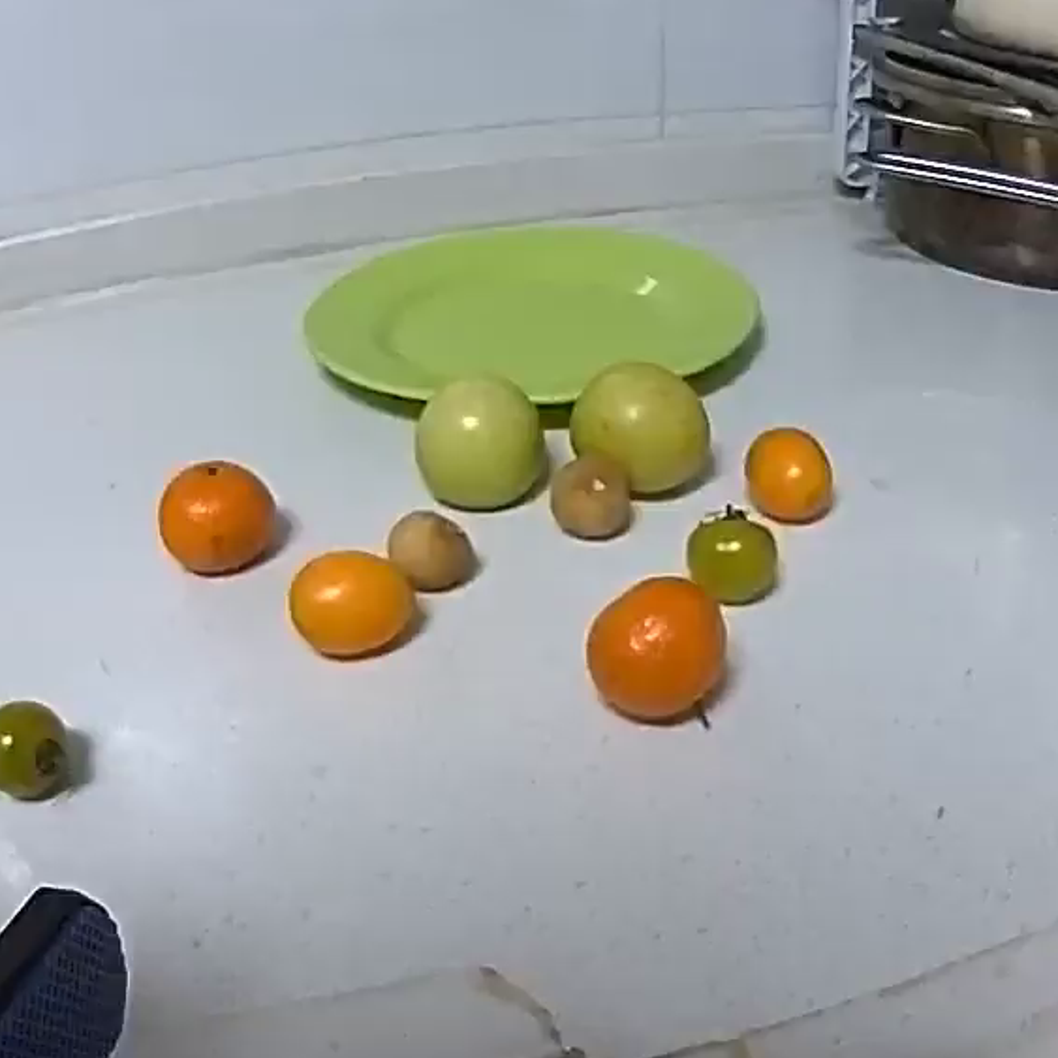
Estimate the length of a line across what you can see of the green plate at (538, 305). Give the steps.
Physical size ≈ 22.2 cm
Edges: (305, 317), (758, 317)
Size in pixels = 758 - 305 = 453 px
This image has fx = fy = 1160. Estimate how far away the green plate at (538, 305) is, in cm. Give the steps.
Distance from the camera = focal length * physical size / size in pixels = 1160 * 22.2 / 453 = 56.8 cm
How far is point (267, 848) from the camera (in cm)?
29.3
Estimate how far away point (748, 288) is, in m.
0.566
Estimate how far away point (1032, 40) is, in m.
0.568
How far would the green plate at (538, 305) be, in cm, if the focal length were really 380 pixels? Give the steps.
Distance from the camera = focal length * physical size / size in pixels = 380 * 22.2 / 453 = 18.6 cm
